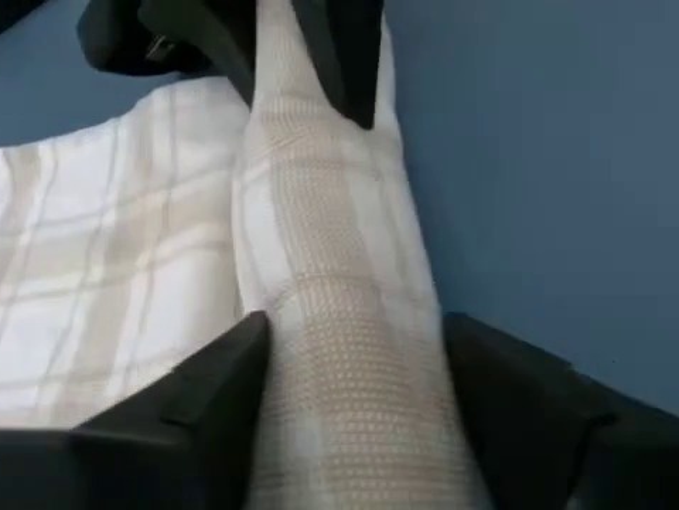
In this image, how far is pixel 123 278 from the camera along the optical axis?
0.567ft

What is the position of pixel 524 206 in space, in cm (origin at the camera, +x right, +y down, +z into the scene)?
(6.2, -1.6, 15.7)

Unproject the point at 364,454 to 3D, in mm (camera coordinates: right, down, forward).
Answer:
(4, 36, 82)

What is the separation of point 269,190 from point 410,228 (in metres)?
0.038

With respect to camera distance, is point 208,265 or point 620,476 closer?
point 620,476

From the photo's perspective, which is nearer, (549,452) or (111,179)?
(549,452)

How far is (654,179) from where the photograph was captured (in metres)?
0.145

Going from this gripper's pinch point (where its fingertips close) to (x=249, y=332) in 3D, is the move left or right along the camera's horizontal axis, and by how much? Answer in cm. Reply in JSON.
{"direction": "left", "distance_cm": 2.4}

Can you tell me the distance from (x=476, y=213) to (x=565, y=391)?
9.9 cm

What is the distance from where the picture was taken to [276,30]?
5.36 inches

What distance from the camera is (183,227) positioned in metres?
0.169

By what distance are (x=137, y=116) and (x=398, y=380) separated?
0.571 feet

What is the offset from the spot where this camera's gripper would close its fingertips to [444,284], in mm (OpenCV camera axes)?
(28, -11, 42)

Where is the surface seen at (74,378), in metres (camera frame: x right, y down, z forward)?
(-0.096, 0.045, 0.161)

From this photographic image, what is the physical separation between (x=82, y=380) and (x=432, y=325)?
0.421 feet

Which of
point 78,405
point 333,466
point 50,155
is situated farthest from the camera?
point 50,155

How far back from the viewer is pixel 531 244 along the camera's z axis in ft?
0.495

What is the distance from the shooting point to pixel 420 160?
0.176m

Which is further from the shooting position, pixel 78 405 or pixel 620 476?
pixel 78 405

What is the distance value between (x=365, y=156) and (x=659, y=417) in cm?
8.5

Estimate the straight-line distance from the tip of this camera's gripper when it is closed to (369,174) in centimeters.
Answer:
4.2

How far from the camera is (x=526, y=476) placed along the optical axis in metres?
0.076

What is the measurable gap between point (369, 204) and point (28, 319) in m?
0.153

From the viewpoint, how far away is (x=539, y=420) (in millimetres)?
72

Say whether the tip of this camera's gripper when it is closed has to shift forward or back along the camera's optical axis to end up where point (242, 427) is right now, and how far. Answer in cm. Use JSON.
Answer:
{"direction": "back", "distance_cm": 3.2}

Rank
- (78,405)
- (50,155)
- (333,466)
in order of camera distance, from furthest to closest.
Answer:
(50,155) > (78,405) > (333,466)

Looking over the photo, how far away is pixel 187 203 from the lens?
0.568 ft
